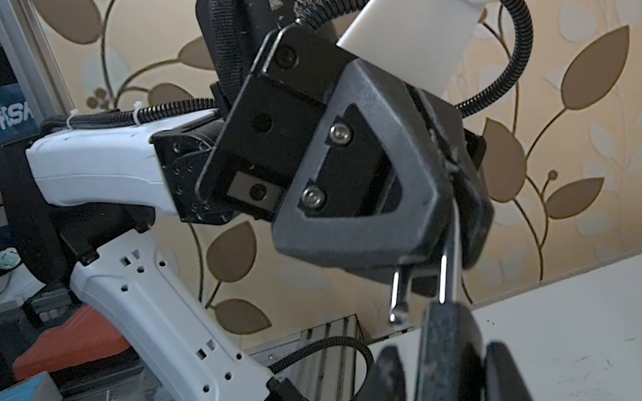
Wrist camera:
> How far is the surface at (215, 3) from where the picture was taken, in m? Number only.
0.251
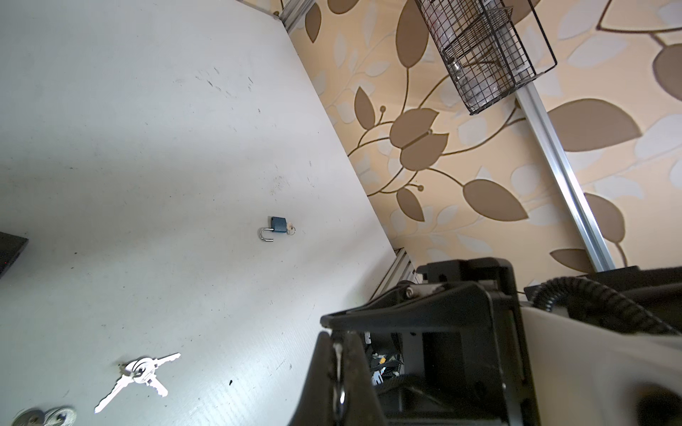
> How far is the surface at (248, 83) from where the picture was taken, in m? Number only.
0.478
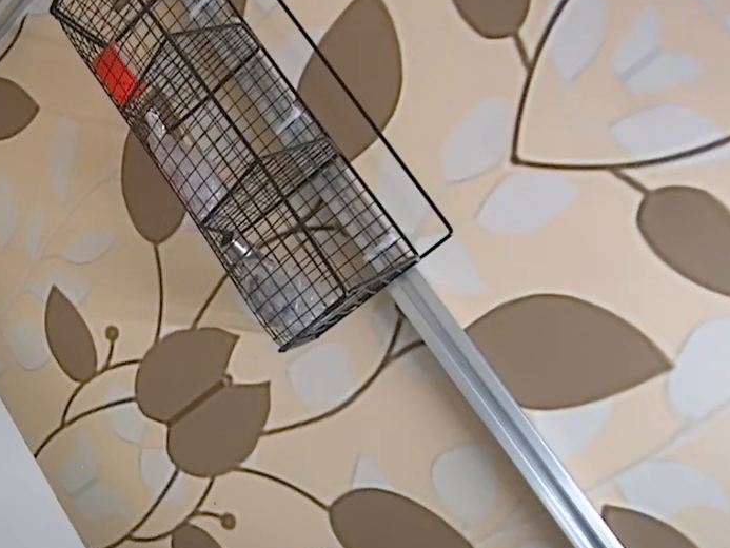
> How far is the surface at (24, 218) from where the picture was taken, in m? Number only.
0.767
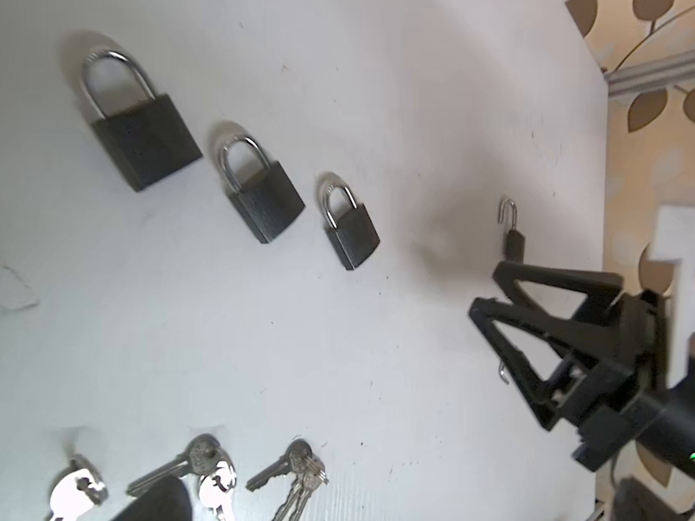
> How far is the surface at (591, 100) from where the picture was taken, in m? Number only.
0.646
